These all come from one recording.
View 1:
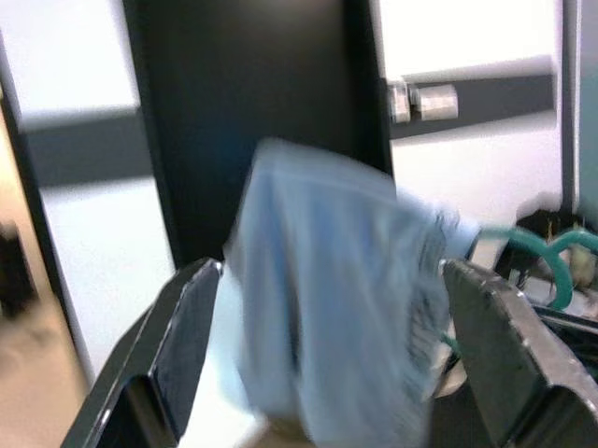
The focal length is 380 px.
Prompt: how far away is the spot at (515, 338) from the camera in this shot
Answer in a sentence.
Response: The distance from the camera to the spot at (515, 338) is 7.5 cm.

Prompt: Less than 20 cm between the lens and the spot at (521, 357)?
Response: Yes

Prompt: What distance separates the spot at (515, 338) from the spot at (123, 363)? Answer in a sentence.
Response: Taking depth into account, the spot at (515, 338) and the spot at (123, 363) are 7.6 cm apart.

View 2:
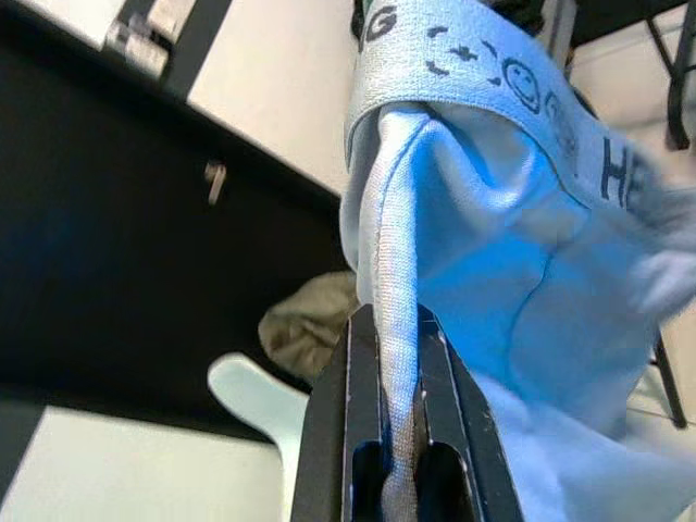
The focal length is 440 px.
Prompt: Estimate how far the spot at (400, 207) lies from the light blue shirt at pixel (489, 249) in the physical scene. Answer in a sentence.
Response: The segment joining the light blue shirt at pixel (489, 249) and the spot at (400, 207) has a length of 4.9 cm.

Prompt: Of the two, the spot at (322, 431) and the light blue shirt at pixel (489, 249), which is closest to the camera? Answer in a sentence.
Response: When the spot at (322, 431) and the light blue shirt at pixel (489, 249) are compared by distance to the camera, the closer is the spot at (322, 431).

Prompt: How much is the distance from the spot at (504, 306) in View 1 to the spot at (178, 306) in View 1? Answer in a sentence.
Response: The estimated distance from the spot at (178, 306) in View 1 to the spot at (504, 306) in View 1 is 7.0 cm.

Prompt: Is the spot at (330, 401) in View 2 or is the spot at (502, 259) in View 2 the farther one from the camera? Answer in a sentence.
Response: Between the spot at (502, 259) in View 2 and the spot at (330, 401) in View 2, the one that lies farther from the camera is the spot at (502, 259) in View 2.

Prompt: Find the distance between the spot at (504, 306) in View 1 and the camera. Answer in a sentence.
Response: Seen from the camera, the spot at (504, 306) in View 1 lies at a depth of 8.1 cm.

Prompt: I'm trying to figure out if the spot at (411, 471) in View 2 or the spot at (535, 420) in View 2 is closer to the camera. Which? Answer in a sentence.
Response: The nearer to the camera, of the spot at (411, 471) in View 2 and the spot at (535, 420) in View 2, is the spot at (411, 471) in View 2.

